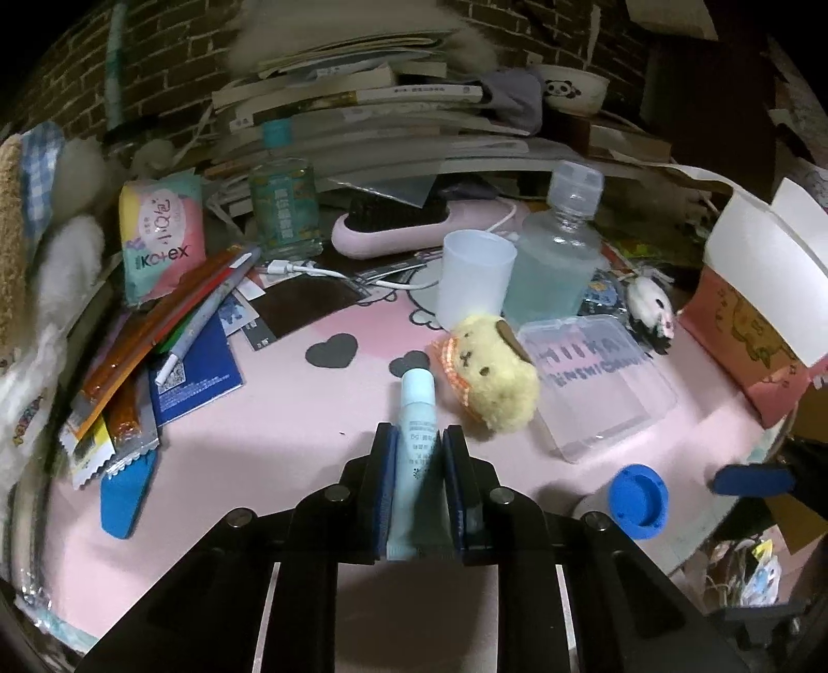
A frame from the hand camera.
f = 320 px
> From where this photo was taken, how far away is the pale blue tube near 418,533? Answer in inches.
3.6 in.
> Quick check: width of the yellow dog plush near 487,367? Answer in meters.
0.035 m.
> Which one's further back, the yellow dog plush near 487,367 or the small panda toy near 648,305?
The small panda toy.
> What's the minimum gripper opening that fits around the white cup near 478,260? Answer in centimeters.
3.4 cm.
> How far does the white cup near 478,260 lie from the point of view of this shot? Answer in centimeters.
14.9 cm.
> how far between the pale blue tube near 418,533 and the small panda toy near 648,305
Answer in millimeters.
208 mm.
